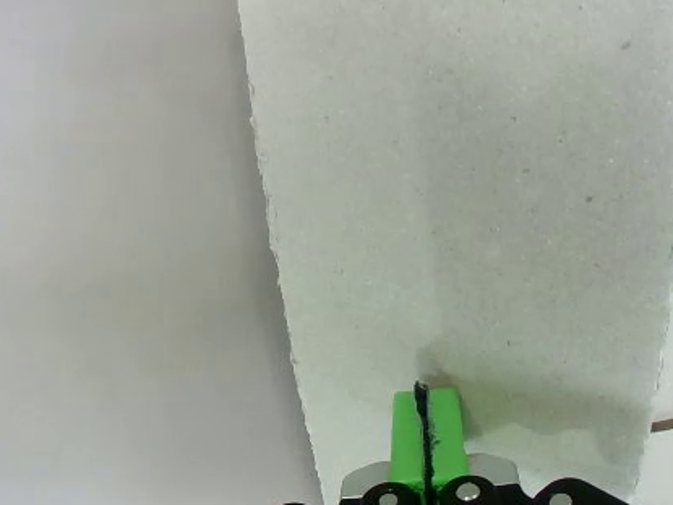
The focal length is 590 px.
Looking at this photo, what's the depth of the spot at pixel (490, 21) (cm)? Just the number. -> 10.8
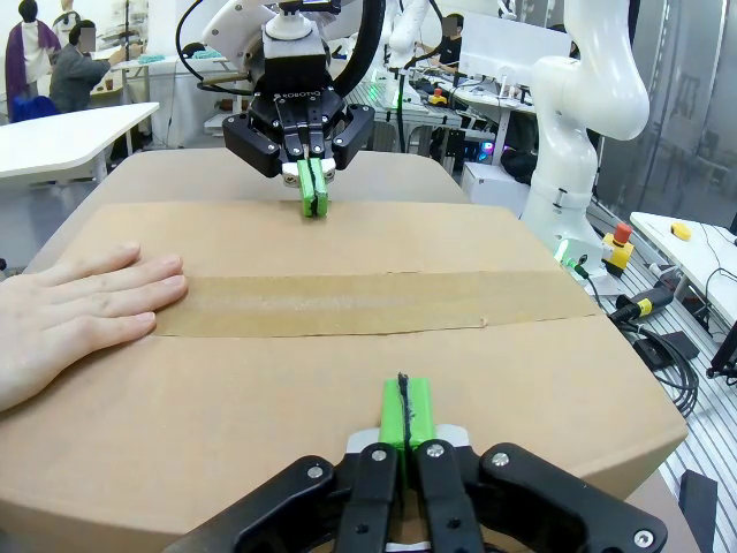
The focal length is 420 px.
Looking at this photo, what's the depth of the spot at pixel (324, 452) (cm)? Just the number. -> 13.5
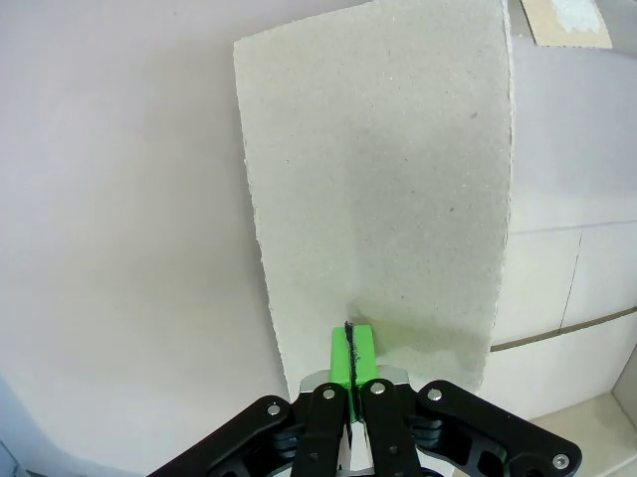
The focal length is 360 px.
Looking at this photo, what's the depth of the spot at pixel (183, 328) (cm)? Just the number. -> 24.8
